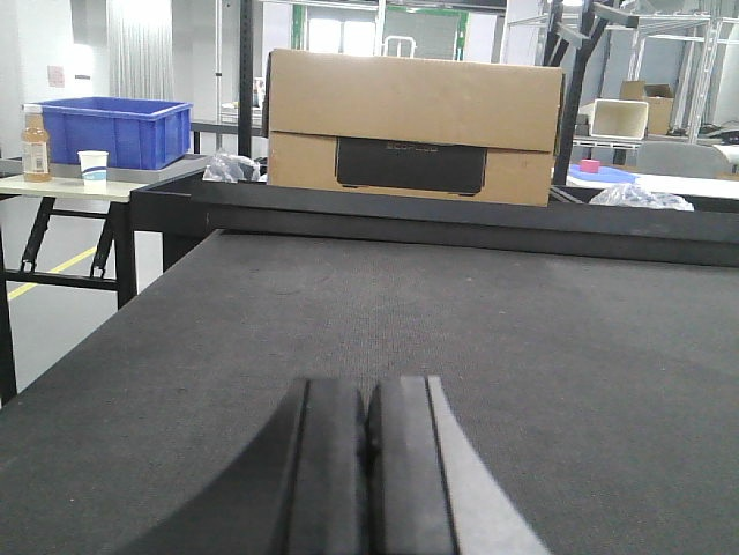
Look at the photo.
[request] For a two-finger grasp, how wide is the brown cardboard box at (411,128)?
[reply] 0.22 metres
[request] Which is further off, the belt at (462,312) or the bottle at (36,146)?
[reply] the bottle
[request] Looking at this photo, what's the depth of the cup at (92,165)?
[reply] 1.28 metres
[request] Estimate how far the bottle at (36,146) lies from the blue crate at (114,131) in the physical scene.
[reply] 0.16 metres
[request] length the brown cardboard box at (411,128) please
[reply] 0.46 metres
